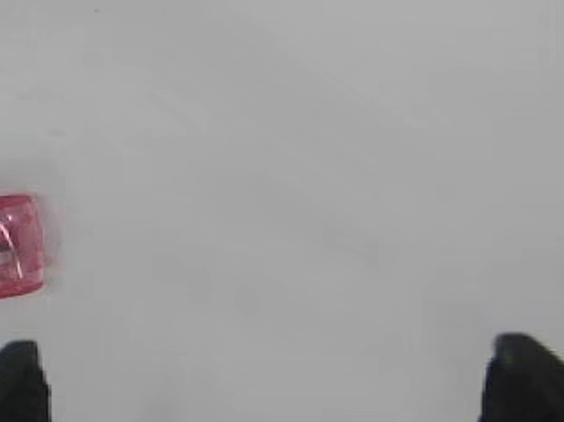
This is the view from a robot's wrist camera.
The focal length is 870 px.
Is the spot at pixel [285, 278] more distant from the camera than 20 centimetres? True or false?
true

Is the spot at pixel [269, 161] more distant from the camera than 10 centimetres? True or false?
true

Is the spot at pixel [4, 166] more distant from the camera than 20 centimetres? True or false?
true

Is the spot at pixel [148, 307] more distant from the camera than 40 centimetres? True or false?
false

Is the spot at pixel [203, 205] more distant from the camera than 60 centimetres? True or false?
false

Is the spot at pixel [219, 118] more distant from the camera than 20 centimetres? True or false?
true

